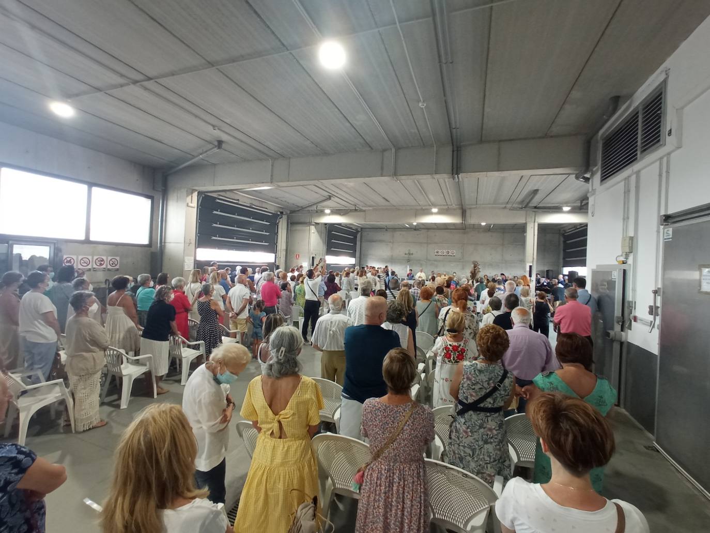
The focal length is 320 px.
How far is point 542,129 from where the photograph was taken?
18.2 feet

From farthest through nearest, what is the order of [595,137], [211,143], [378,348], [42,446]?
1. [211,143]
2. [595,137]
3. [42,446]
4. [378,348]

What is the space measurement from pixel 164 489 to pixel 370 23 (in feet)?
12.9

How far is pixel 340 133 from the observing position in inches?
243

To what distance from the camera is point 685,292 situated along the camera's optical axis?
118 inches

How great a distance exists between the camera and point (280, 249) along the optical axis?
15.1m

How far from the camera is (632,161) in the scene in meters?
4.07

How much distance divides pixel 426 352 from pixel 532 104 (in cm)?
395

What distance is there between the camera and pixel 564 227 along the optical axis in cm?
1717

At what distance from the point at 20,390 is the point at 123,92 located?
4302mm

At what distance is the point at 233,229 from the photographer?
11.9 metres

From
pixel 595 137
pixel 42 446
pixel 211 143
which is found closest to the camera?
pixel 42 446

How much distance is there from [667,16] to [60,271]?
8.06 metres

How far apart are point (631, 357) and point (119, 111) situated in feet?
28.5

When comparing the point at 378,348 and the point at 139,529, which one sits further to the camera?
the point at 378,348

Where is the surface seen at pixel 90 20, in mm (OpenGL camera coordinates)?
(-2806, 2611, -3379)

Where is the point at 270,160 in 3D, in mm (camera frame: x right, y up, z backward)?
(-2096, 2627, -7895)

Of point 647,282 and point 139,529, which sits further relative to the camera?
point 647,282

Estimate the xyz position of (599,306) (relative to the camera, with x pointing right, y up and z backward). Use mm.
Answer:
(3731, -616, -4863)

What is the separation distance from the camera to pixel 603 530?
99 cm

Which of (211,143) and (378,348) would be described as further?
(211,143)

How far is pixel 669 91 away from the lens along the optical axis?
3.39 m

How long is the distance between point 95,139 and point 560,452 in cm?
914
